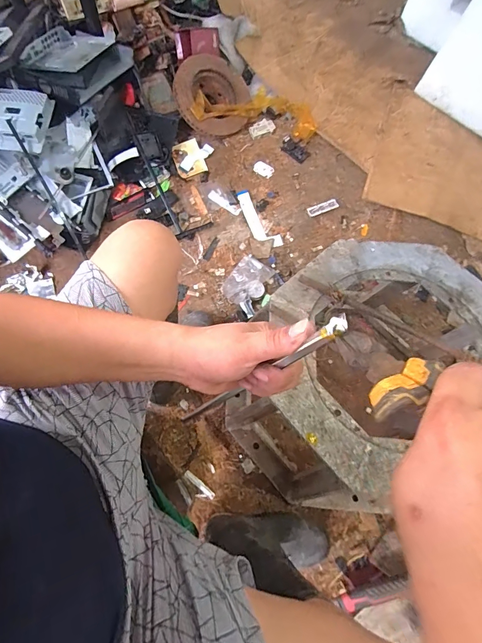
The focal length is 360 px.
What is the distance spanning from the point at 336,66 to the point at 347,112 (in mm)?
211

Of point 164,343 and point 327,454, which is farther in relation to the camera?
point 327,454

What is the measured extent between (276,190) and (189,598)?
1000 millimetres

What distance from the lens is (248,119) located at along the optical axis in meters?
1.115

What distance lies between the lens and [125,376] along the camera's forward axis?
0.320 meters

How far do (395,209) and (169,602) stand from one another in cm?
107.2

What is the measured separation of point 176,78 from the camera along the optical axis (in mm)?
1013

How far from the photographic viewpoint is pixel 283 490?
0.825m

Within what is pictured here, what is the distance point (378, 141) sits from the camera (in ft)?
3.704

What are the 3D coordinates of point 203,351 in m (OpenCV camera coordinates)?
(-0.031, 0.023, 0.286)

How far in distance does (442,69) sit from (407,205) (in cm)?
45.2

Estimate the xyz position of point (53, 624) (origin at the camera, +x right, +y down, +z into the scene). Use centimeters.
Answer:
(-13.4, 21.4, 26.0)

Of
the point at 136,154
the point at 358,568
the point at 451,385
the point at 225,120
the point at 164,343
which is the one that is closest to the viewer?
the point at 451,385

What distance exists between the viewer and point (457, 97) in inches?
45.18

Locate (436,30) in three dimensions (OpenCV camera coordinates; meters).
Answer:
(0.651, -0.983, 1.210)

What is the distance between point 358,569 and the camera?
81.0cm

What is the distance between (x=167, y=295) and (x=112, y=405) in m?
0.158

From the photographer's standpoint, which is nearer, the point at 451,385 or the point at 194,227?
the point at 451,385

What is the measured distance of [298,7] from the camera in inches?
50.96

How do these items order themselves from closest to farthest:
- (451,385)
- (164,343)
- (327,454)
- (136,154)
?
1. (451,385)
2. (164,343)
3. (327,454)
4. (136,154)

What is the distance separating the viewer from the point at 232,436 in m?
0.877

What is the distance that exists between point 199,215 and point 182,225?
5.8cm
